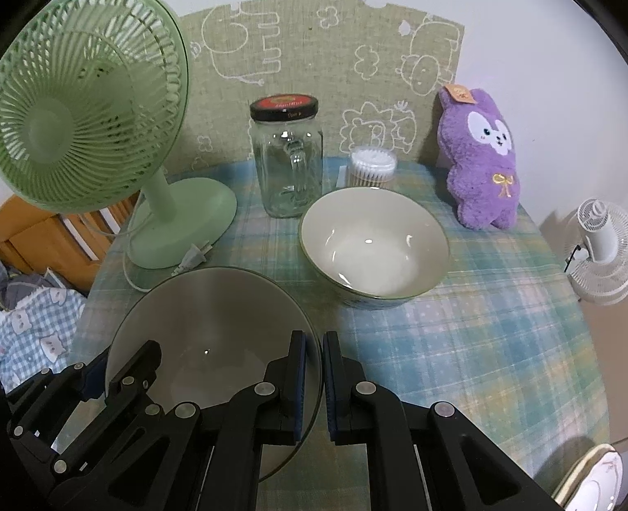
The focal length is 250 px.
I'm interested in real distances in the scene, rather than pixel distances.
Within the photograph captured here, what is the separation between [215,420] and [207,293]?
9.7 centimetres

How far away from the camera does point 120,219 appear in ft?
1.30

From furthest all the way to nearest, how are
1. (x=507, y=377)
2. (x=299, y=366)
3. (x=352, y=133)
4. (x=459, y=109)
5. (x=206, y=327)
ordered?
(x=352, y=133), (x=459, y=109), (x=507, y=377), (x=206, y=327), (x=299, y=366)

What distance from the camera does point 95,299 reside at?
0.23 m

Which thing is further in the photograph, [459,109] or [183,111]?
[459,109]

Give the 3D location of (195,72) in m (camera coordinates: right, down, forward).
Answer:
(-0.167, -0.267, 0.264)

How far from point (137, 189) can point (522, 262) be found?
0.47m

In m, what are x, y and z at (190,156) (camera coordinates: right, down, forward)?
(-0.208, -0.171, 0.370)

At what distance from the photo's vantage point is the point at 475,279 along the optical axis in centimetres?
25.0

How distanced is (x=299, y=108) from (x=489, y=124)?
0.26m

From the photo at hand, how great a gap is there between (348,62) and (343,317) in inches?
13.03

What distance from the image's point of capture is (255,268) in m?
0.26

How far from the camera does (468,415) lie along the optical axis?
0.15 meters

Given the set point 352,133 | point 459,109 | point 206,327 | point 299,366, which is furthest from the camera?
point 352,133

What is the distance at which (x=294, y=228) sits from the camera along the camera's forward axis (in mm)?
301

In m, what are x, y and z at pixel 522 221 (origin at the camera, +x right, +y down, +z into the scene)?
(0.357, -0.067, 0.325)

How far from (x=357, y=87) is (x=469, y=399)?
40.1 centimetres

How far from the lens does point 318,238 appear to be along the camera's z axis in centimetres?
21.4

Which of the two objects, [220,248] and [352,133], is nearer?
[220,248]

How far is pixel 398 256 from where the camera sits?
232 millimetres

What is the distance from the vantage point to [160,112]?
0.14 meters

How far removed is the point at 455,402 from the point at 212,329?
0.20 m

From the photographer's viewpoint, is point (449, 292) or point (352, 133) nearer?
point (449, 292)
